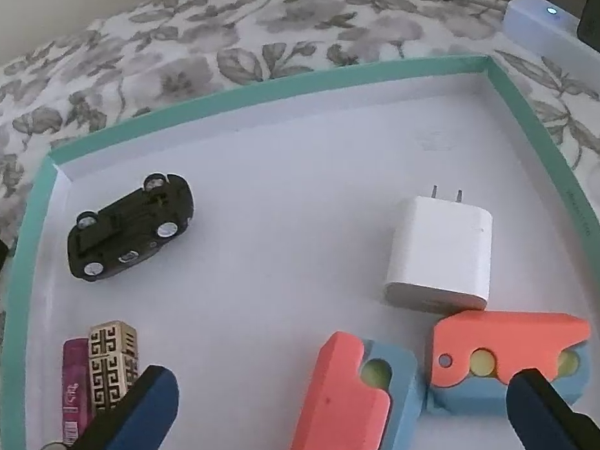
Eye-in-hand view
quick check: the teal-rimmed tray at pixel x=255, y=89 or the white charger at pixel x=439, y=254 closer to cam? The white charger.
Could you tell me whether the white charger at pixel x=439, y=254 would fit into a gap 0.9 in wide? No.
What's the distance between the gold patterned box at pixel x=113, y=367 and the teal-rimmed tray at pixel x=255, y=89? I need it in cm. 16.2 cm.
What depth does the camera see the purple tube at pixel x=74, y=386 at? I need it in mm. 149 mm.
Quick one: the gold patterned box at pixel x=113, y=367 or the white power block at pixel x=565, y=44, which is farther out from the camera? The white power block.
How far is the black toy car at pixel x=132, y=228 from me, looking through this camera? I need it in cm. 17.1 cm.
